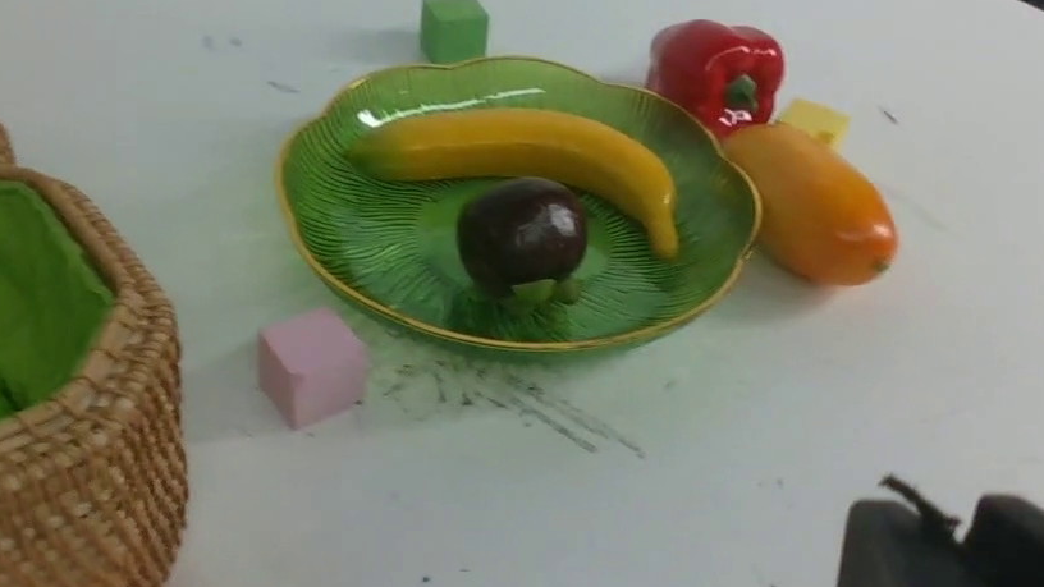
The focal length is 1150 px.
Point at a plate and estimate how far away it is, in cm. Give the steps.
Pixel: (374, 228)
Opposite edges: (286, 142), (738, 270)
Size in the image = √((738 - 286)² + (270 - 142)²) = 470 px
True size ≈ 24.0 cm
Distance from the camera = focal length × true size / size in the image = 1150 × 24.0 / 470 = 58.7 cm
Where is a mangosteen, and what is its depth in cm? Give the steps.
Pixel: (521, 225)
Opposite edges: (457, 241), (586, 241)
Size in the image = 586 - 457 = 129 px
True size ≈ 6.1 cm
Distance from the camera = focal length × true size / size in the image = 1150 × 6.1 / 129 = 54.4 cm
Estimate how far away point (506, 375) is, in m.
0.538
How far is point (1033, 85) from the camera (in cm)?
79.1
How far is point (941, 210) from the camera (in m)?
0.666
